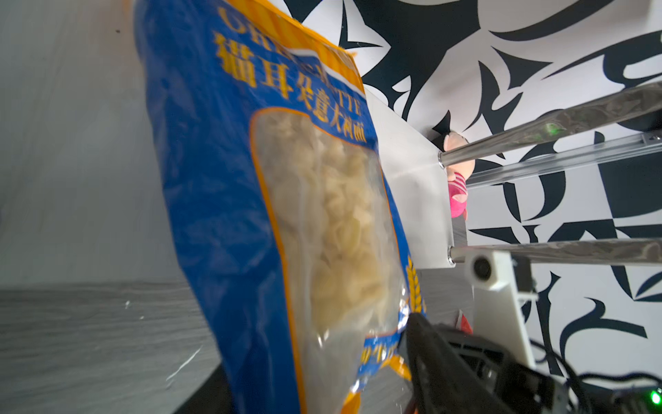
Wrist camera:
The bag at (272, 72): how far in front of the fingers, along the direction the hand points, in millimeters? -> approximately 68 millimeters
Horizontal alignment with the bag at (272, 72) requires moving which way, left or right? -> left
